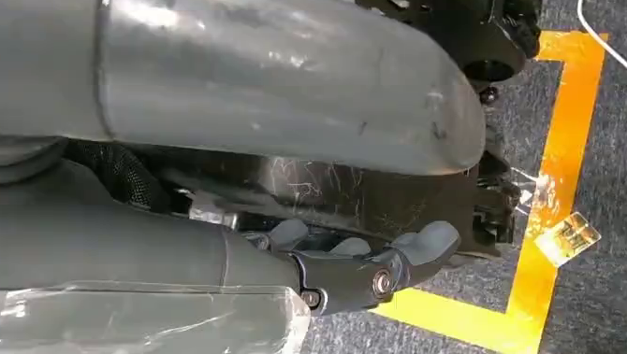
Weighing the spot at pixel column 588, row 38 against the spot at pixel column 506, row 23 for camera distance, the nearer is the spot at pixel column 506, row 23.
Relative to the camera, the spot at pixel column 470, row 50 sits at a depth of 35 centimeters.
The estimated depth of the spot at pixel column 300, row 207 from the camera is 19 centimeters.
Depth comparison of the spot at pixel column 603, row 203 and the spot at pixel column 466, row 190: the farther is the spot at pixel column 603, row 203.
